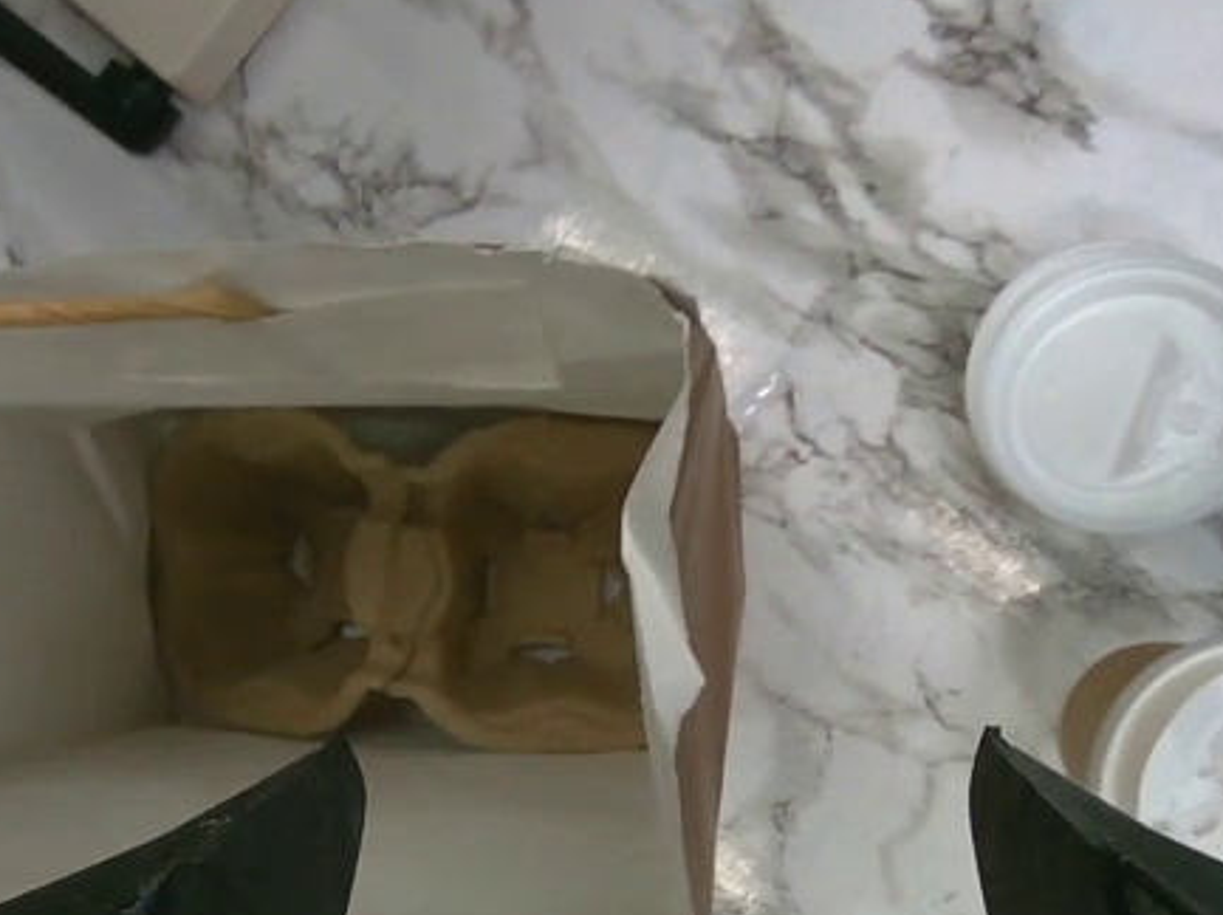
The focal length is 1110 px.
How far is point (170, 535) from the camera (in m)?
0.371
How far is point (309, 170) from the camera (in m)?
0.392
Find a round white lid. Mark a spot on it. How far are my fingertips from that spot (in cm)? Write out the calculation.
Where the fingertips would meet: pixel (662, 771), depth ~ 14.9 cm
Round white lid: pixel (1131, 371), depth ~ 35.9 cm
Forward = object depth - fingertip depth = 35.9 - 14.9 = 21.0 cm
Right of the fingertips ~ 14.3 cm
Down from the fingertips ~ -10.2 cm
Distance = sqrt(forward**2 + right**2 + down**2) = sqrt(21.0**2 + 14.3**2 + (-10.2)**2) = 27.4 cm
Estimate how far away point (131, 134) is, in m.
0.374
